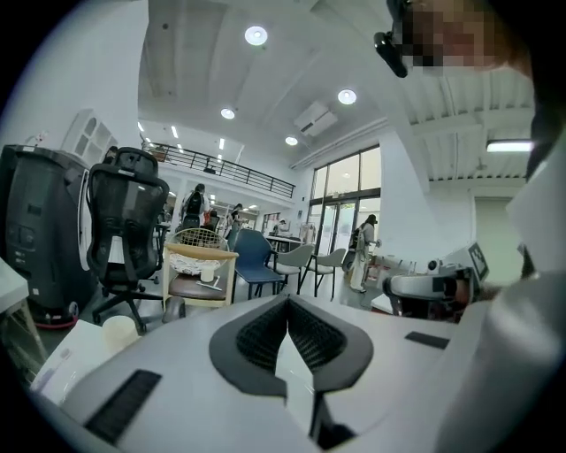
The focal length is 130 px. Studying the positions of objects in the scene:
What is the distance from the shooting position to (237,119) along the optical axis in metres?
4.640

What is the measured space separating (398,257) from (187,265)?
3.801 meters

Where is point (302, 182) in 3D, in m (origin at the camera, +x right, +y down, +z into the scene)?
(0.865, -2.343, 6.490)

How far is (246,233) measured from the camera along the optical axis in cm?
142.2

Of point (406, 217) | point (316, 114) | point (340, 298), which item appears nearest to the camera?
point (340, 298)

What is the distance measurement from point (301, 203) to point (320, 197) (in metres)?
1.007

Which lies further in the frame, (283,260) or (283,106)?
(283,106)

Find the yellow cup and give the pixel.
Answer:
[118, 332]

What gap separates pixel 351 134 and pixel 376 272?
14.807 feet

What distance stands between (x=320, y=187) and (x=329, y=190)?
62.4cm

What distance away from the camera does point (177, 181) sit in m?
4.341

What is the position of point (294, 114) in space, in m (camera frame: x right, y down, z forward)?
(0.328, -4.518, 4.313)

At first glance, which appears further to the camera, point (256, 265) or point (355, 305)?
point (355, 305)

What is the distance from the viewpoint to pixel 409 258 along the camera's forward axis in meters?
2.356

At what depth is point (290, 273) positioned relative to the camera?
151.2cm

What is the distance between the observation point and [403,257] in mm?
2456

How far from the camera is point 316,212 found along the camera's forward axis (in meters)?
5.760

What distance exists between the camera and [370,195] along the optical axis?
3.782 meters
